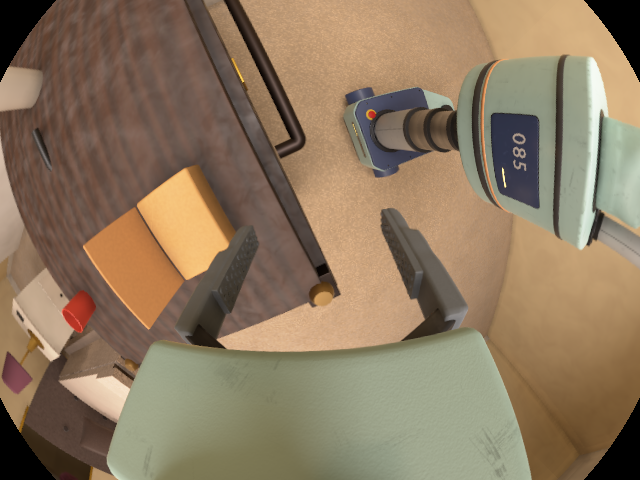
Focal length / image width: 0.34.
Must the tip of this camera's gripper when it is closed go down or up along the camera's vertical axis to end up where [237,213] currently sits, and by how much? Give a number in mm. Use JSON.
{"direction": "up", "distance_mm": 32}

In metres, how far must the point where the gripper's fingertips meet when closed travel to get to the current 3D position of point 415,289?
0.073

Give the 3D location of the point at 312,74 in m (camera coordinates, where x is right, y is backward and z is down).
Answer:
(-0.037, -0.852, -0.826)

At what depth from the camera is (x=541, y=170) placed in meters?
0.170

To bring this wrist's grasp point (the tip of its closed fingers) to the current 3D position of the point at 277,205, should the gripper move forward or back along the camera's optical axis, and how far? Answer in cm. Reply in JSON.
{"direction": "forward", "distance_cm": 18.4}

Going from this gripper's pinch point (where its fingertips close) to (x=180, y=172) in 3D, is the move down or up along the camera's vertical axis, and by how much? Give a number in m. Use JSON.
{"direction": "up", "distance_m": 0.077}

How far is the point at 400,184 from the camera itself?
1.204 m

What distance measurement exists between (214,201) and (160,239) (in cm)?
9.9

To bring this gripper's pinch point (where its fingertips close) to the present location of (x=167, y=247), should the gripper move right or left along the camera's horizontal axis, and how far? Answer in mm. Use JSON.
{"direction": "left", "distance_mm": 218}

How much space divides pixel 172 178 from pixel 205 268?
0.136m

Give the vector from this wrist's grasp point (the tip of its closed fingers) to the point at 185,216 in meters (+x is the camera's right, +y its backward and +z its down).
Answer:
(-0.176, -0.111, -0.023)

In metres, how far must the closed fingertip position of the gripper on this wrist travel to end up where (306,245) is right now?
0.269

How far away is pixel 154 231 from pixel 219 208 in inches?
4.14

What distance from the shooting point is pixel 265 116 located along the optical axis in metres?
0.905

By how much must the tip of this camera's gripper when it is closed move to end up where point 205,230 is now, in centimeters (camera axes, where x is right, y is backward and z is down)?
(-15.1, -12.5, -0.5)

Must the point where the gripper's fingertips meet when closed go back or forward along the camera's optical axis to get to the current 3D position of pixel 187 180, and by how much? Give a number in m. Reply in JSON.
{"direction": "forward", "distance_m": 0.093}

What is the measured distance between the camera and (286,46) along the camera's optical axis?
0.756 metres

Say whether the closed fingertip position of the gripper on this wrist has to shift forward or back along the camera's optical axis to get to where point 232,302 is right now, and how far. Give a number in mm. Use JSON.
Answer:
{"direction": "back", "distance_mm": 40}

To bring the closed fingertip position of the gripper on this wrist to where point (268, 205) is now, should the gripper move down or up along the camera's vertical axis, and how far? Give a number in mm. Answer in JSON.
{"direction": "up", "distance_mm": 44}

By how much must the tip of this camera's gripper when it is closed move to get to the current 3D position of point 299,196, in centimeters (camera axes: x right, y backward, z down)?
(-10.6, -98.2, -22.2)
